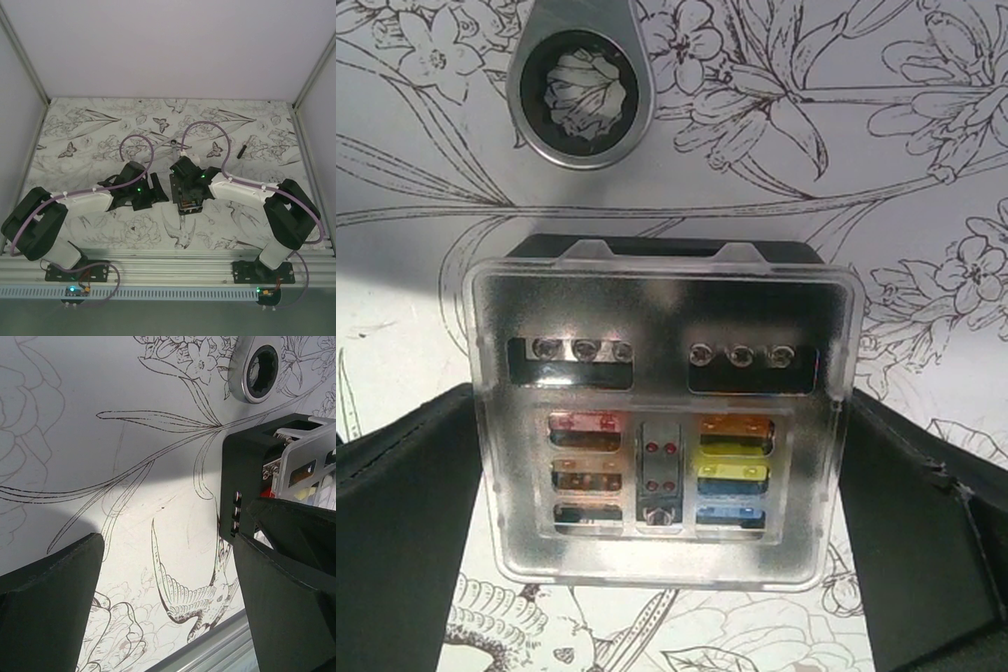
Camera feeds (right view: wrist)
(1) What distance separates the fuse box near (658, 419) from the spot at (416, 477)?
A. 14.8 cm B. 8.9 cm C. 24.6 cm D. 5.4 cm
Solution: D
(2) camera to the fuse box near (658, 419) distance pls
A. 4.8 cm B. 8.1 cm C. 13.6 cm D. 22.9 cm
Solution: C
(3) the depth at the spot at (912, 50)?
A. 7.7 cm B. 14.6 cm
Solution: B
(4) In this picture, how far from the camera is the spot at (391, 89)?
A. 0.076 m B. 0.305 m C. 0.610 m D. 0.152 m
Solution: D
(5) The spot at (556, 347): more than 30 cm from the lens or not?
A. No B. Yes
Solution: A
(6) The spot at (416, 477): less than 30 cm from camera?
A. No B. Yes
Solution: B
